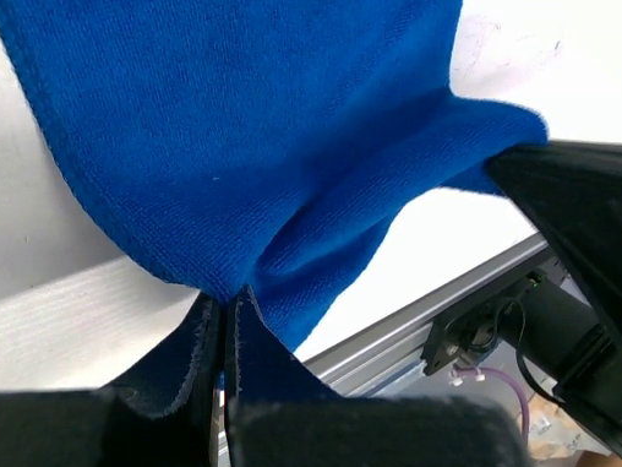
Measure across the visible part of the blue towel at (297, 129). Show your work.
Physical span ≈ 15.2 cm
Endpoints: (42, 129), (544, 129)
Apparent span = 544 − 42 = 502 px
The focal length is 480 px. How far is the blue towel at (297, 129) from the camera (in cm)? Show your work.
Depth = focal length × physical span ÷ apparent span = 480 × 15.2 ÷ 502 = 14.5 cm
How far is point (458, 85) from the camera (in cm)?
21.3
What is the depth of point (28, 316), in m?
0.151
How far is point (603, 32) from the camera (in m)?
0.262
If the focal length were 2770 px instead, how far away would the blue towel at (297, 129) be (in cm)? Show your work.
Depth = focal length × physical span ÷ apparent span = 2770 × 15.2 ÷ 502 = 83.9 cm
